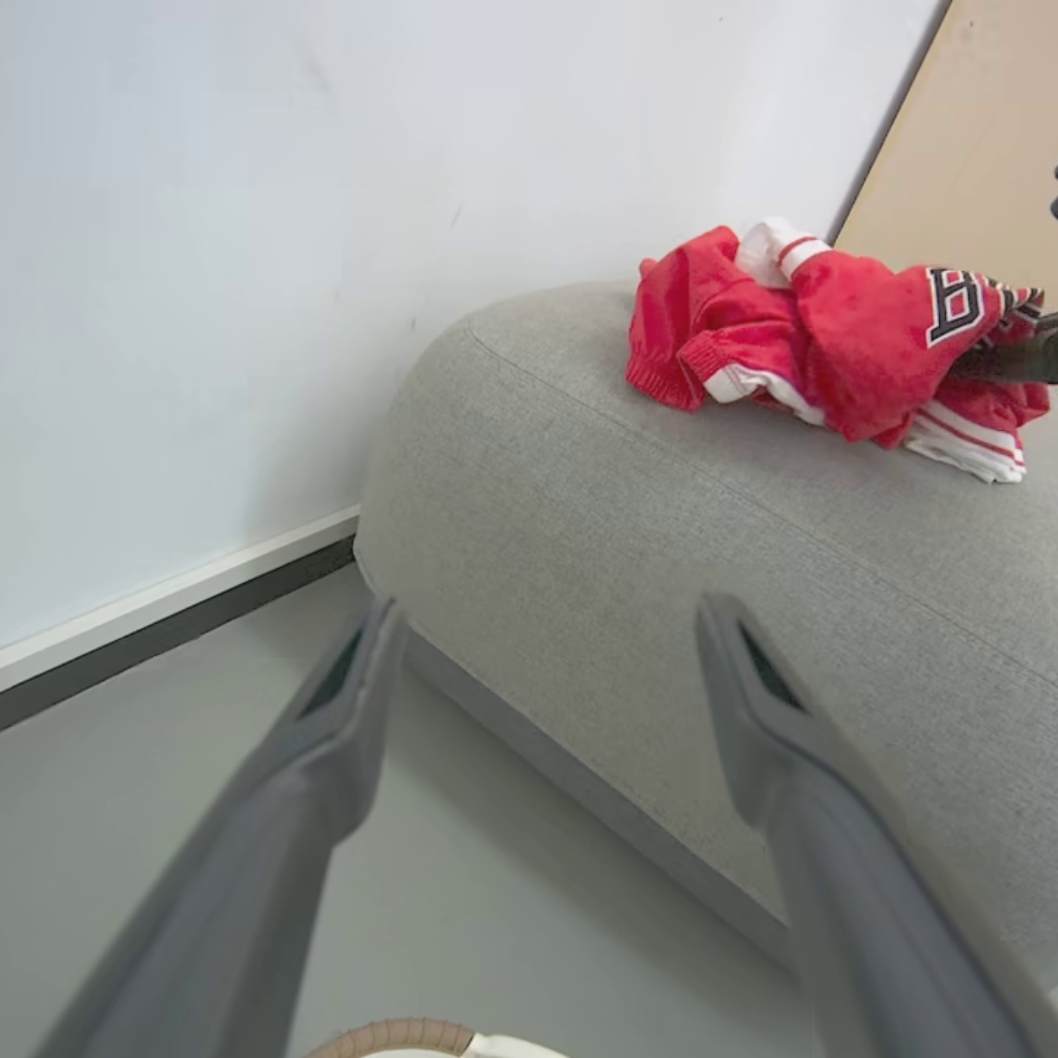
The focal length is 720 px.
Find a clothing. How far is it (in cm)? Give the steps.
Position in the image: (824, 336)
Edge pixels: (825, 426), (862, 257)
Size in the image = √((862 − 825)² + (426 − 257)²) = 173 px
Real size ≈ 9.4 cm
Depth = focal length × real size ÷ size in the image = 720 × 9.4 ÷ 173 = 39.1 cm
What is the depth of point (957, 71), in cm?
128.2
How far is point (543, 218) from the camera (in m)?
0.705
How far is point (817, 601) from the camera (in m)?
0.386
